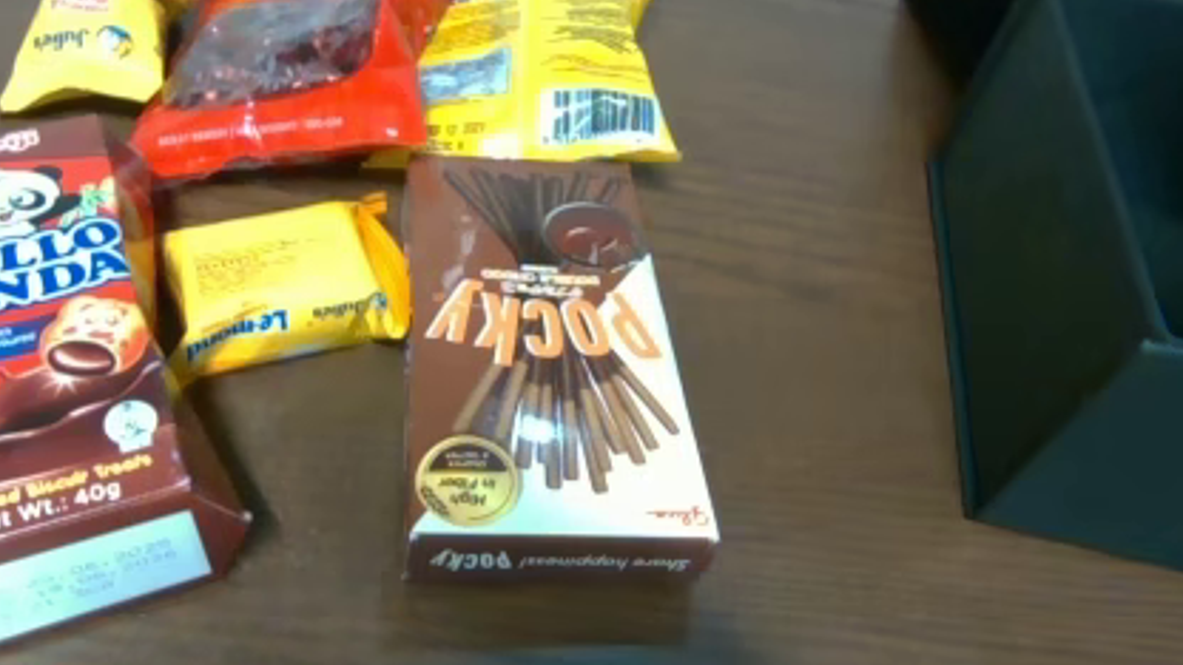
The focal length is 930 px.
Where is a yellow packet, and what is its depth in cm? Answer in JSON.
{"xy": [285, 277], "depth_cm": 26.6}
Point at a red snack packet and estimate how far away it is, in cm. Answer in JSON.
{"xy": [291, 89], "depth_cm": 30.8}
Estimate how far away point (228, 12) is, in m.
0.35
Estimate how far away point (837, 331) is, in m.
0.31
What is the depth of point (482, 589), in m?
0.24
